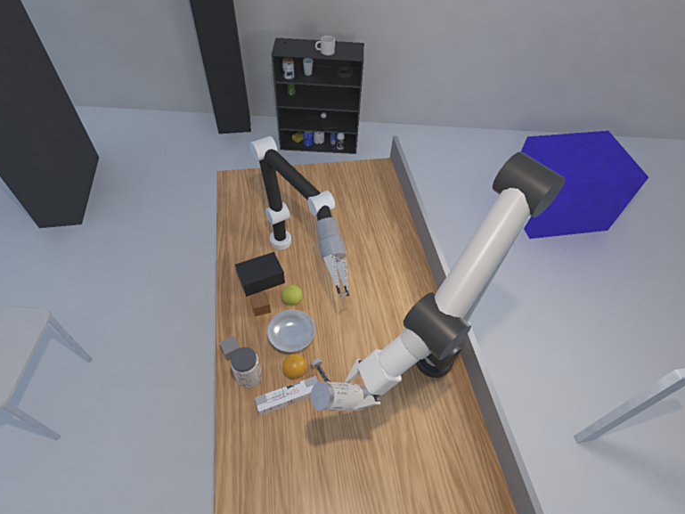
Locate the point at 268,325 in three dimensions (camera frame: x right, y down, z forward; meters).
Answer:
(-0.252, 0.234, 1.501)

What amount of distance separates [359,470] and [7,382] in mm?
1411

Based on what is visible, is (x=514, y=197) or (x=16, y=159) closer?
(x=514, y=197)

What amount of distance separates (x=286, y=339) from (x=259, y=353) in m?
0.10

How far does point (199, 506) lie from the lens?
6.123 feet

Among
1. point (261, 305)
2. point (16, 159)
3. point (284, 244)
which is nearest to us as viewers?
point (261, 305)

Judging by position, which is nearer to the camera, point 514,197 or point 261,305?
point 514,197

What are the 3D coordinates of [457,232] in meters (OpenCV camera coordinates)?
(0.756, -0.164, 2.893)

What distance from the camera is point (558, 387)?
2256mm

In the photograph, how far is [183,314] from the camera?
7.993 feet

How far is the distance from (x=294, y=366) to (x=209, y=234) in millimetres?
1640

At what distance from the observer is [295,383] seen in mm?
1384

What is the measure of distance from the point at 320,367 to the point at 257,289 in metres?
0.39

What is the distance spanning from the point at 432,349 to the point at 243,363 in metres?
0.66

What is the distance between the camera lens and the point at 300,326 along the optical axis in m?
1.55

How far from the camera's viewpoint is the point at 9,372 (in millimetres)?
1723

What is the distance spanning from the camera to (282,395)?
4.455 ft

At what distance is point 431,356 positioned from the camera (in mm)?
1391

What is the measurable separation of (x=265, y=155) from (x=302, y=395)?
0.78m

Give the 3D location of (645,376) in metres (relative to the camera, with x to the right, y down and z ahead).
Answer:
(1.600, 0.631, 2.311)

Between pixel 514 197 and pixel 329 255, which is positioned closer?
pixel 514 197

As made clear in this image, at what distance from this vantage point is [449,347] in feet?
2.92

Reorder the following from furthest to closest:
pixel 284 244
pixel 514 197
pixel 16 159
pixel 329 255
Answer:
pixel 16 159
pixel 284 244
pixel 329 255
pixel 514 197
